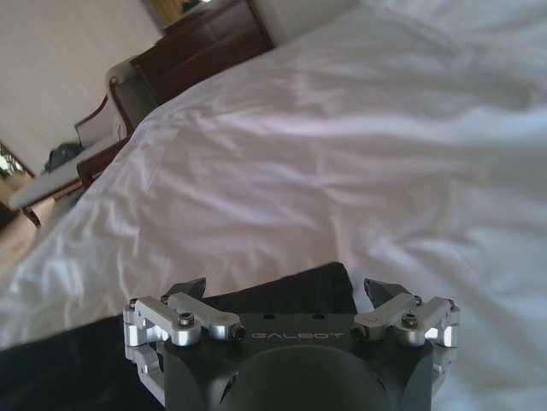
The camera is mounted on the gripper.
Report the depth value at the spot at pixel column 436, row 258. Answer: The depth is 0.274 meters.
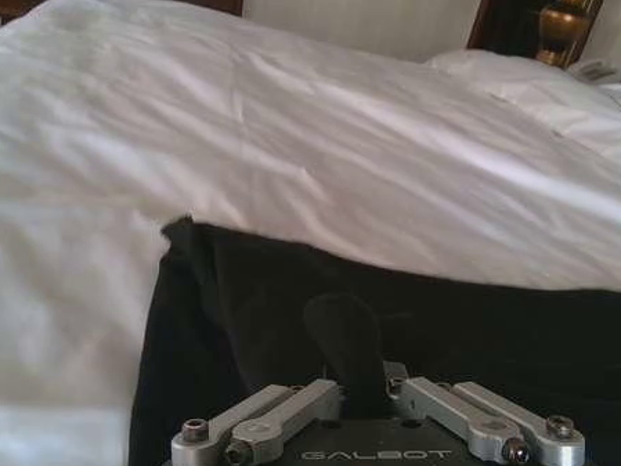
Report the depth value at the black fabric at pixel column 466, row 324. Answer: The depth is 0.381 meters.
